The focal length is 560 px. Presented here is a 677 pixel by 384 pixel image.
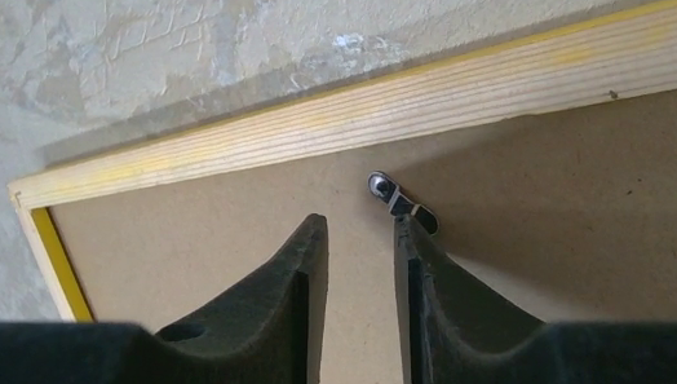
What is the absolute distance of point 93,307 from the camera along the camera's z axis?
0.292 m

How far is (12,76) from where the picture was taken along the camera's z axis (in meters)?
0.274

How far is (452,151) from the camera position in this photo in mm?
147

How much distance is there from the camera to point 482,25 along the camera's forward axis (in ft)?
0.429

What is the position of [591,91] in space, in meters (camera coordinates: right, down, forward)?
(0.056, -0.022, 0.120)

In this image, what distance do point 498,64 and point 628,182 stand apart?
0.040 m

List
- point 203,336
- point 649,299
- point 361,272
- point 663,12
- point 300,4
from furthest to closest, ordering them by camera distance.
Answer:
point 361,272, point 300,4, point 649,299, point 663,12, point 203,336

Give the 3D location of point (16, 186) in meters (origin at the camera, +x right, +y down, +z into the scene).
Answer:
(-0.161, -0.003, 0.287)

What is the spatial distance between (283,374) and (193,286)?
170mm

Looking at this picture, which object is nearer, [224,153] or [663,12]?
[663,12]

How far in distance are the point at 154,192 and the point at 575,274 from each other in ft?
0.535

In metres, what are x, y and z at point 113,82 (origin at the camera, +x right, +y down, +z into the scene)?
(-0.090, -0.044, 0.227)

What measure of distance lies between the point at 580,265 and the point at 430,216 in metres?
0.041

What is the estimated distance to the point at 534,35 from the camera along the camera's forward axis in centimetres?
12.5

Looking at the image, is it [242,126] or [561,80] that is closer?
[561,80]

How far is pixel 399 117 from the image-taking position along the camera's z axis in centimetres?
15.1

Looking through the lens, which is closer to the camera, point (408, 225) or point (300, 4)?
point (408, 225)

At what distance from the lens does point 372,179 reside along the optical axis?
0.537 ft

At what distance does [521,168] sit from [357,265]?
0.217 feet

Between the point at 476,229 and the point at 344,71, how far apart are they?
0.189 ft

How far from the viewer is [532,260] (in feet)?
0.474

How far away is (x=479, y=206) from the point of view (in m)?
0.148

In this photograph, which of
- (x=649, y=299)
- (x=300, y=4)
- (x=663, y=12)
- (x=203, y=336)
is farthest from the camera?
(x=300, y=4)
